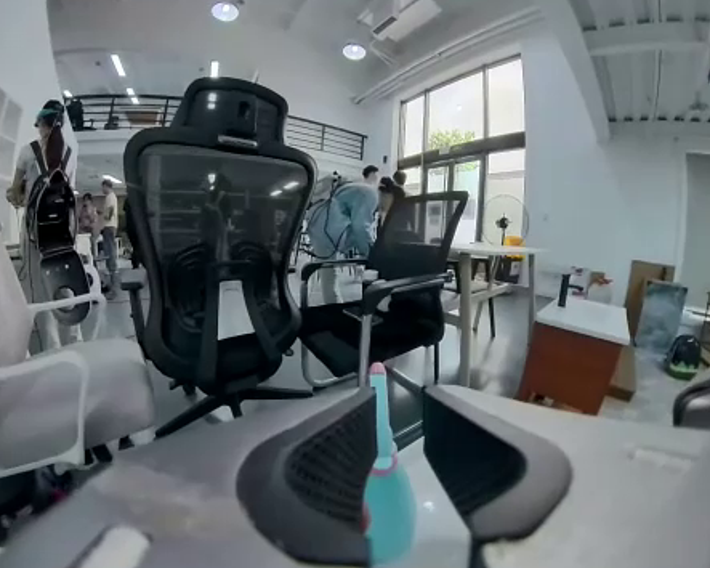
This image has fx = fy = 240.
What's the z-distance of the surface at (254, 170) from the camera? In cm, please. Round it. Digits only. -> 57
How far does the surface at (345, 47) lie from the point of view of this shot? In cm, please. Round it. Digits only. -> 365
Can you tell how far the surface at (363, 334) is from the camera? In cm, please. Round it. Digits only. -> 64
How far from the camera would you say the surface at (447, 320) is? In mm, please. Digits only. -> 988
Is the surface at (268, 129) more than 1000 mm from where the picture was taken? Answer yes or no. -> No
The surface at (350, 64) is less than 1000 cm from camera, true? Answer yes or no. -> Yes
